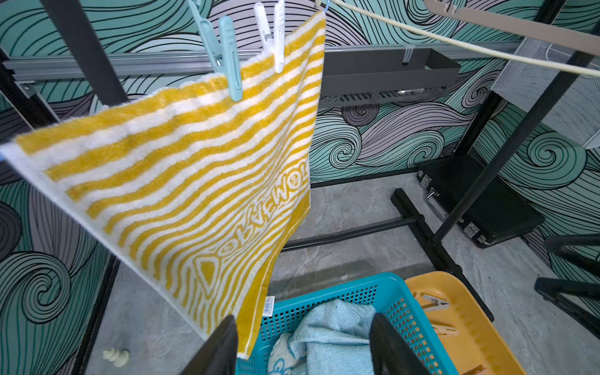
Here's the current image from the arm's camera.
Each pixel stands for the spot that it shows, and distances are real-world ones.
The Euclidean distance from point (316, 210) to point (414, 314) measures 36.6 cm.
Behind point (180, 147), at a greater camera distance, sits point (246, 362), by 22.3 cm.
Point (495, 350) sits 43.3 cm from the camera.
